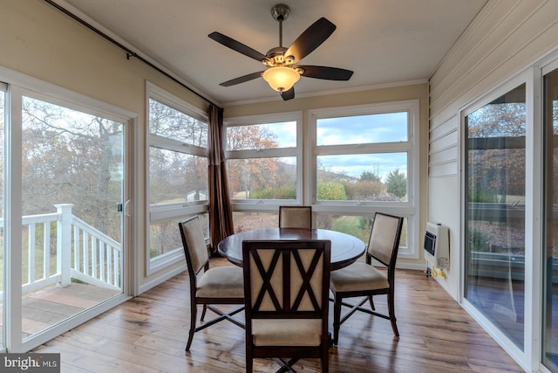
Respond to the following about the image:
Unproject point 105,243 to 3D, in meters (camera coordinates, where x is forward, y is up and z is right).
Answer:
(2.44, -0.58, -1.77)

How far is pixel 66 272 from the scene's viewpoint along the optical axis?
6.97 feet

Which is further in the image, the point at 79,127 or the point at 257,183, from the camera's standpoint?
the point at 257,183

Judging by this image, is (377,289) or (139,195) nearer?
(377,289)

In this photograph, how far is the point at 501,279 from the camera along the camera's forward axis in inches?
75.2

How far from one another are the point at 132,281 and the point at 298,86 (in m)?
3.29

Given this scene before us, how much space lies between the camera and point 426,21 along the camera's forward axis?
2.16 metres

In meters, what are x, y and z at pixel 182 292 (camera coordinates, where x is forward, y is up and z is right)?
(2.76, -1.22, -1.11)

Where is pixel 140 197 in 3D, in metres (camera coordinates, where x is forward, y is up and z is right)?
(2.69, -0.13, -1.55)

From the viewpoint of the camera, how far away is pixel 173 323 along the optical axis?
213 centimetres

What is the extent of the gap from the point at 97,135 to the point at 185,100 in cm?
137

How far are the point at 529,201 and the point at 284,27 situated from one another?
2.32m

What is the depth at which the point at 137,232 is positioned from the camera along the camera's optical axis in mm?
2631

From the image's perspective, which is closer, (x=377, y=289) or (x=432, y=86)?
(x=377, y=289)

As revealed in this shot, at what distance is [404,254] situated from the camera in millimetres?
3469

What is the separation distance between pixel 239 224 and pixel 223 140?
1505mm

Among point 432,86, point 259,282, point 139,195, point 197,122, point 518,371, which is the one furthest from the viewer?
point 197,122

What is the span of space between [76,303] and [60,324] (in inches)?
9.4

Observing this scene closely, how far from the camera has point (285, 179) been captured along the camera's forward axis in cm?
402

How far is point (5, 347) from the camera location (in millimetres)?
1646

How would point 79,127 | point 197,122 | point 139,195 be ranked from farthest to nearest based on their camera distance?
point 197,122
point 139,195
point 79,127

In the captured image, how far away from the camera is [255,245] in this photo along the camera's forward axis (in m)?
1.22

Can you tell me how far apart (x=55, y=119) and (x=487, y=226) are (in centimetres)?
375
